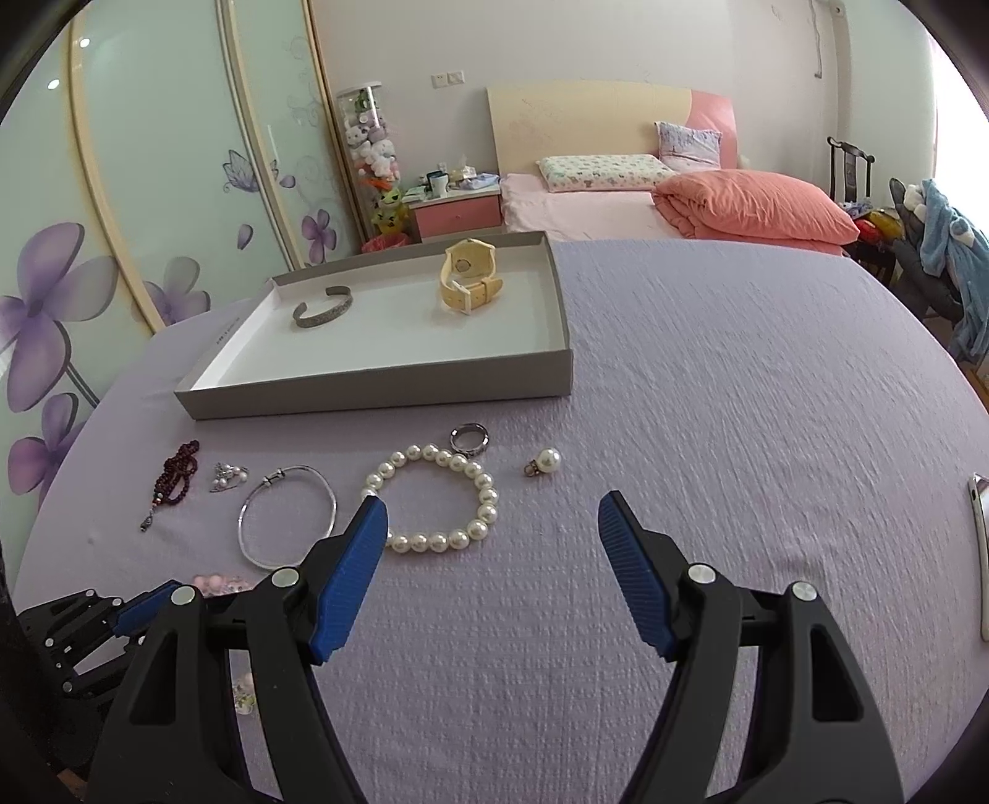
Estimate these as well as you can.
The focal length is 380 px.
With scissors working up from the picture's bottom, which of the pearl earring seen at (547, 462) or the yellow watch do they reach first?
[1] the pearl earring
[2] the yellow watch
[1]
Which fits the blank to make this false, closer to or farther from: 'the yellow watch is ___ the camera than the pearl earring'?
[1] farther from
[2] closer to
[2]
